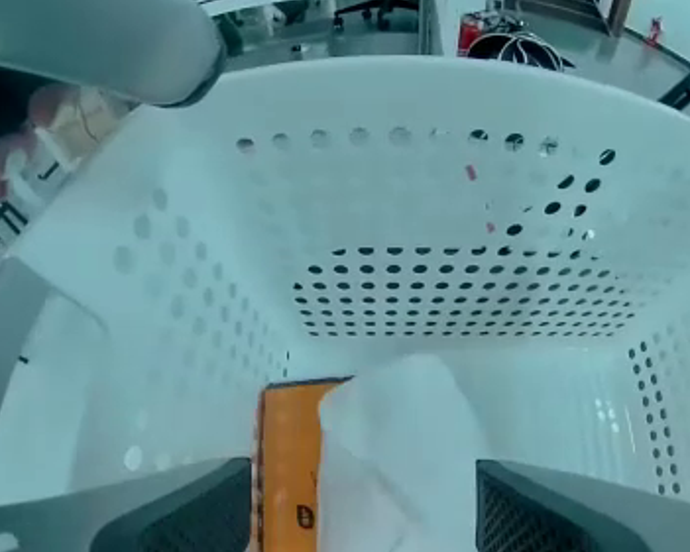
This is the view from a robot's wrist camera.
**depth from camera for the point at (252, 61)
I need it in cm. Round it. Tell me briefly.**
Depth: 147 centimeters.

**I'm checking: the point at (286, 44) further than 50 centimeters from the camera? Reply YES or NO.**
YES

**Taking depth into account, what's the distance between the point at (311, 52) and the point at (382, 40) in cm? Round it. Tell me briefly.**
About 60 centimeters, straight-line.

**What's the camera depth reading for the point at (382, 40) in cm? Round it. Tell me briefly.**
I'd say 138 centimeters.

**Need depth of the point at (311, 52) from the camera. I need it in cm. Round it. Tell me briefly.**
Looks like 104 centimeters.

